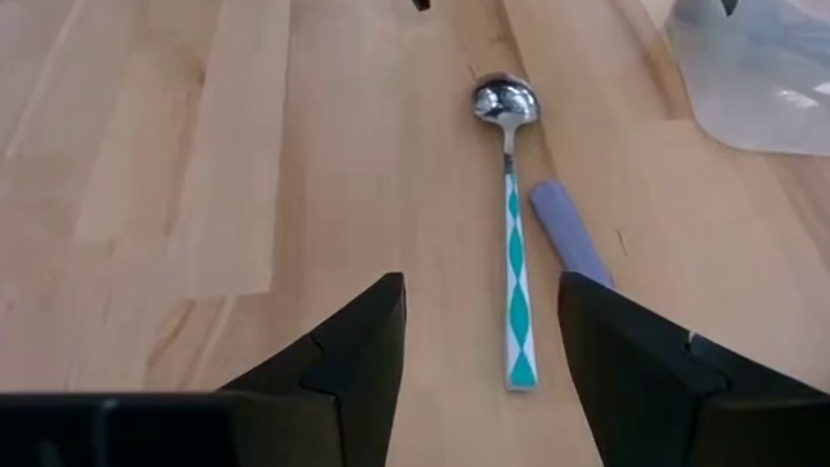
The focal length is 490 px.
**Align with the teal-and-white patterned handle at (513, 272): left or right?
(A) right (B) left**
(A) right

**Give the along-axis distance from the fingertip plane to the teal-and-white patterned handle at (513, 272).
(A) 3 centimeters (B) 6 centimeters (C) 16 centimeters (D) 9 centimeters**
(D) 9 centimeters

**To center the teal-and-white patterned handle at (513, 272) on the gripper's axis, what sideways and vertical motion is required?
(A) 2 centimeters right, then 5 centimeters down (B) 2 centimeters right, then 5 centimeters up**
(A) 2 centimeters right, then 5 centimeters down

